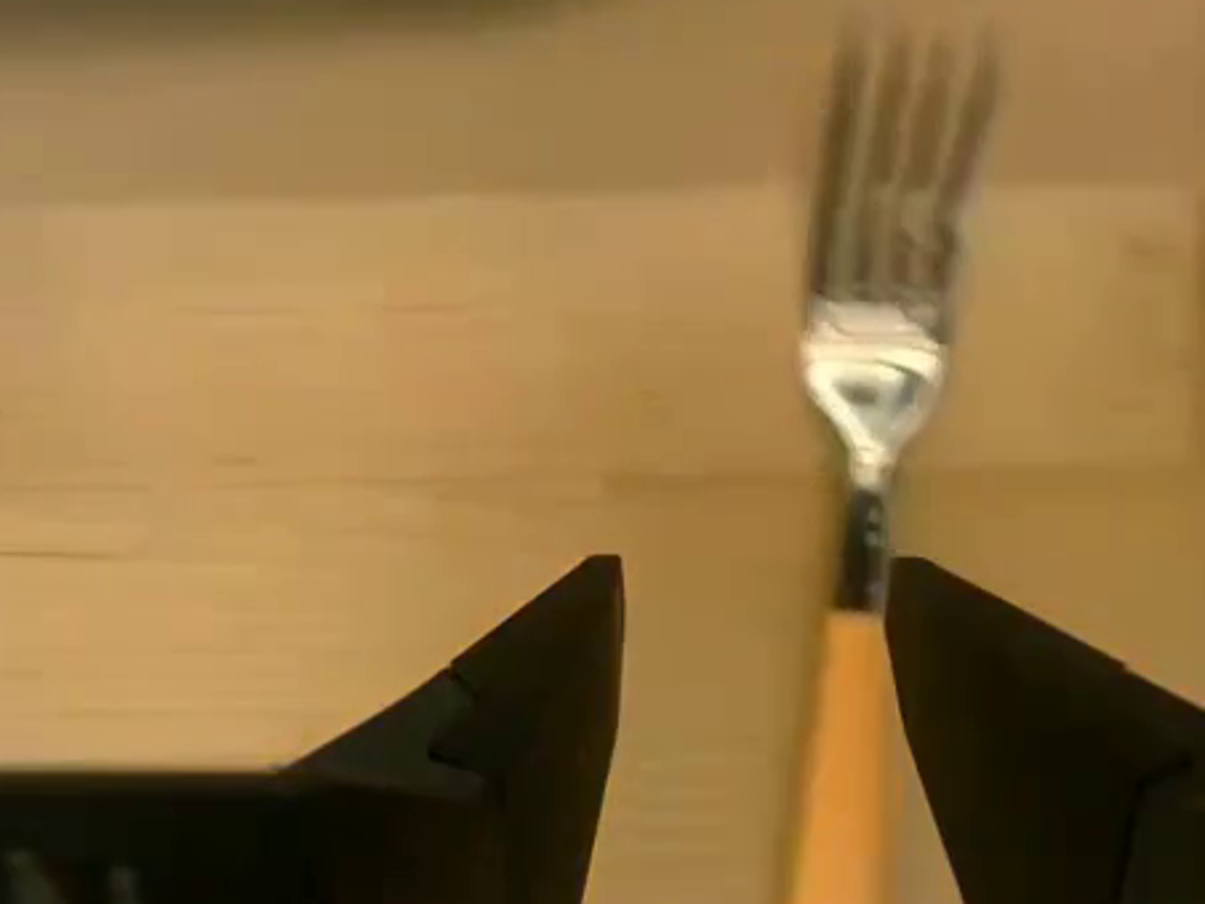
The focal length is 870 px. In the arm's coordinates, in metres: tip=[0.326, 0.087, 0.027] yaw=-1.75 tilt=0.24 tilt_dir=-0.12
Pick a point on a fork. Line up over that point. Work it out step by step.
Fork: pixel (910, 108)
Going straight down, the gripper lands at: (747, 522)
Error right in the picture ~ 0.027 m
Error up in the picture ~ 0.070 m
Picture right, in the arm's axes = (cos(yaw), sin(yaw)) = (cos(-1.75), sin(-1.75)) = (-0.178, -0.984)
Picture up, in the arm's axes = (-sin(yaw), cos(yaw)) = (0.984, -0.178)
Move = error right * picture right + error up * picture up = 0.027 * (-0.178, -0.984) + 0.070 * (0.984, -0.178) = (0.064, -0.039) m
Target = tip + move = (0.326, 0.087) + (0.064, -0.039) = (0.390, 0.048) m
Length of the move = sqrt(0.064**2 + (-0.039)**2) = 0.075 m
Lined up to begin with (within 0.02 m)? 0.075 >= 0.02, so no
